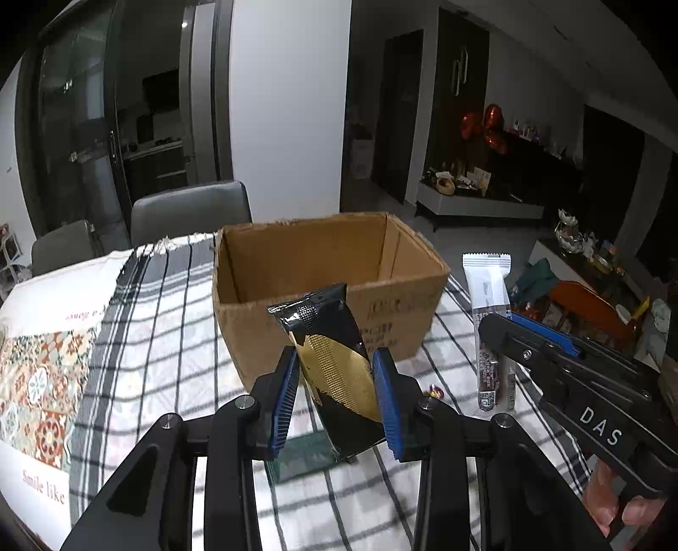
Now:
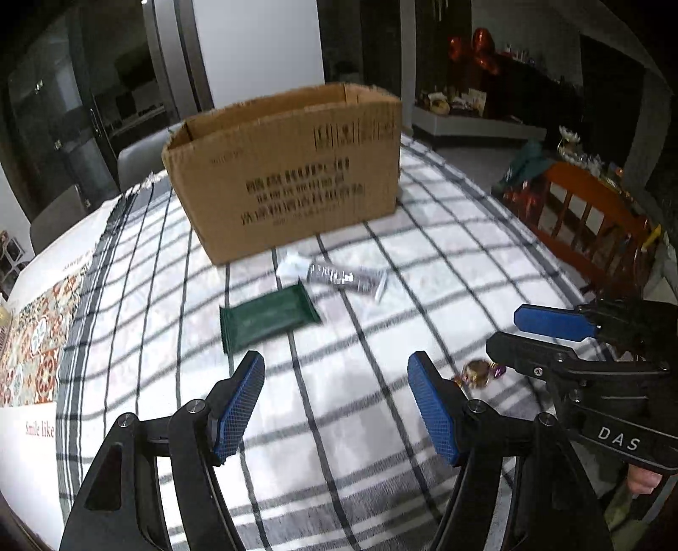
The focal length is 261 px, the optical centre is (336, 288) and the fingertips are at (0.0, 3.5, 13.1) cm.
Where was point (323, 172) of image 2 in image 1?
[367, 334]
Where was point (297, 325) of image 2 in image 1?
[332, 465]
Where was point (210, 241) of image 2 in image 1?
[248, 374]
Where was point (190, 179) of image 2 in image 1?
[242, 333]
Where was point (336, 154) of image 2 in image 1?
[383, 321]
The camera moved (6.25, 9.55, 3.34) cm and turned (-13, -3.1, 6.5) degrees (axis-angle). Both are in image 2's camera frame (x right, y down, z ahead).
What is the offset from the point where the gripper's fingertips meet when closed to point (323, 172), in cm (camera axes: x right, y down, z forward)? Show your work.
Match in image 1: (367, 334)
Lens distortion: too large to triangulate
Depth by eye ≈ 23.9 cm
Right of the camera ≈ -1.3 cm
Down from the camera ≈ -11.4 cm
From the fingertips = (right, down, depth) - fingertips = (-1.3, -11.4, 23.9) - (0.0, 3.5, 13.1) = (-1.3, -14.9, 10.8) cm
If I closed now, would that point be between the fingertips? no
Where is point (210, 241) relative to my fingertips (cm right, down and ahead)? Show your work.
Match in image 1: (248, 374)
Lens distortion: too large to triangulate
Depth by eye ≈ 25.2 cm
Right of the camera ≈ -13.3 cm
Down from the camera ≈ -5.0 cm
From the fingertips = (right, down, depth) - fingertips = (-13.3, -5.0, 25.2) - (0.0, 3.5, 13.1) = (-13.3, -8.5, 12.1) cm
If I closed now, would that point be between the fingertips? no
